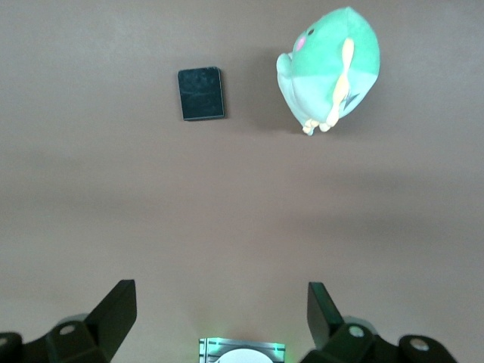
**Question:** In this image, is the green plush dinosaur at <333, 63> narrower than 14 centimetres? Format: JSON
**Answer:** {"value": true}

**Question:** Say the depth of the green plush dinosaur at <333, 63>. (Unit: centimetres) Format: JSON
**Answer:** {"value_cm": 31.9}

